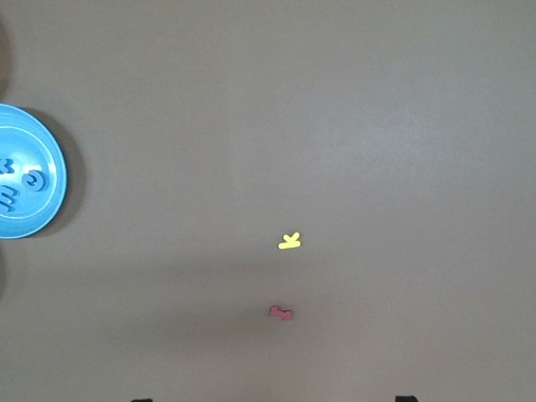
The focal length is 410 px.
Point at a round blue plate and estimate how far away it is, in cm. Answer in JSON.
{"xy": [14, 169], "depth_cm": 62.4}
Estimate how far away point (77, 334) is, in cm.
66.8
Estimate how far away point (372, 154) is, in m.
0.611
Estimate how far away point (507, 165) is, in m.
0.607
